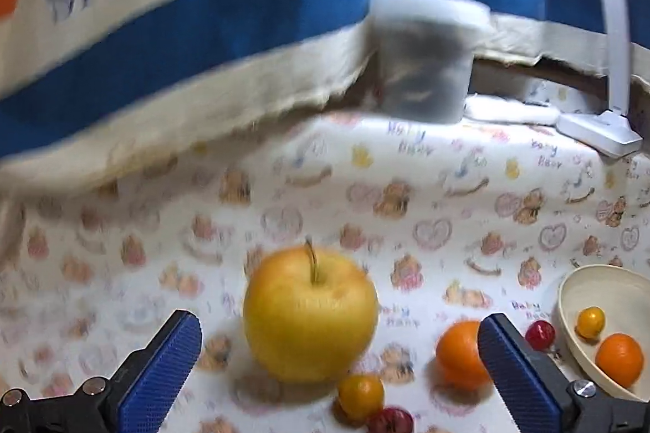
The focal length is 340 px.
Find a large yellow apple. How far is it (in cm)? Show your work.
Pixel: (309, 303)
Opposite edges: (245, 294), (371, 337)
Apparent size = √((371 − 245)² + (337 − 294)²) = 133 px
Actual size ≈ 7.9 cm
Distance = focal length × actual size / apparent size = 340 × 7.9 / 133 = 20.2 cm
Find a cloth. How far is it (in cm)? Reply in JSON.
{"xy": [127, 5], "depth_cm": 17.1}
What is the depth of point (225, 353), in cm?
22.6
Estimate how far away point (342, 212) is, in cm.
28.5
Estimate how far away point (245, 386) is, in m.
0.202
